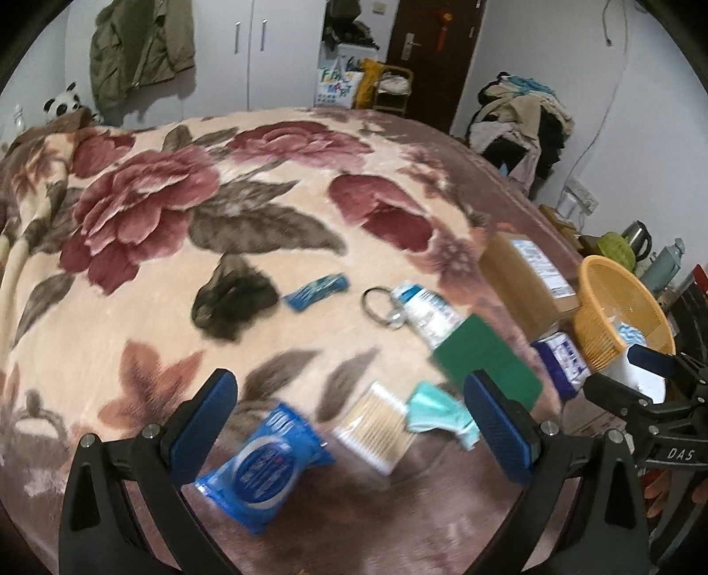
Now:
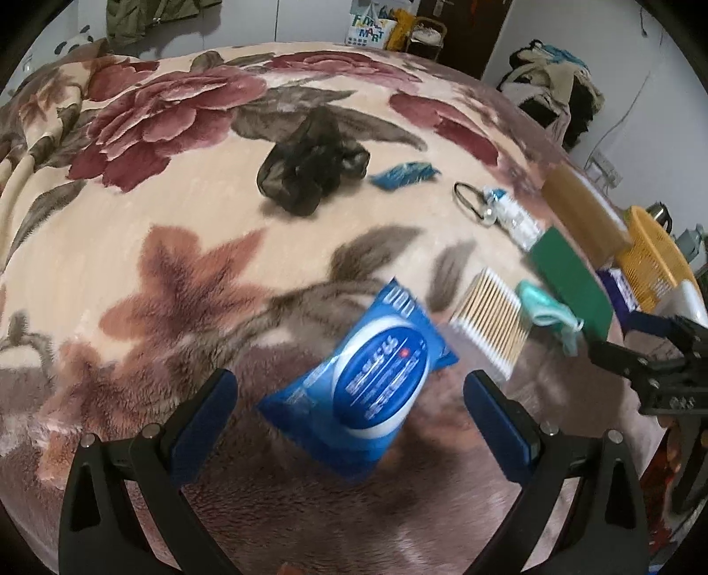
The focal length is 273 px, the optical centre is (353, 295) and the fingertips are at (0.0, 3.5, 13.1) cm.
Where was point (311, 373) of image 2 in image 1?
[225, 464]
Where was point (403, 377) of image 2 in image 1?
[277, 475]
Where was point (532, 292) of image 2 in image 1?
[421, 397]
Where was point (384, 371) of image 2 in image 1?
[264, 470]
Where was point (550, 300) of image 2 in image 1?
[443, 401]
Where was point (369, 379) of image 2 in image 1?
[254, 474]
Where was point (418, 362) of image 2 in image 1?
[288, 466]
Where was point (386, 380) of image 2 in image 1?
[265, 476]
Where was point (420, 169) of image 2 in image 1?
[329, 284]
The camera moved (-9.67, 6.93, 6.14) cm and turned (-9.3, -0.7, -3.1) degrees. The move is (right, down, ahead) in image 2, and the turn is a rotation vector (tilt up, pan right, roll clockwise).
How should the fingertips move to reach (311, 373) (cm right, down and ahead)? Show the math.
Match in image 1: (225, 464)
Lens distortion: too large to triangulate
Depth ≈ 14.1 cm
Right of the camera ≈ -2.2 cm
Down from the camera ≈ 4.2 cm
Offset = (right, down, depth) - fingertips = (-2.2, 4.2, 14.1) - (0.0, 3.5, 13.1) = (-2.2, 0.7, 1.0) cm
Would the fingertips close on that exact spot? maybe
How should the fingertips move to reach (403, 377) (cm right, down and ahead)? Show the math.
Match in image 1: (277, 475)
Lens distortion: too large to triangulate
Depth ≈ 14.8 cm
Right of the camera ≈ 2.8 cm
Down from the camera ≈ 4.7 cm
Offset = (right, down, depth) - fingertips = (2.8, 4.7, 14.8) - (0.0, 3.5, 13.1) = (2.8, 1.2, 1.7) cm
Would the fingertips close on that exact spot? maybe
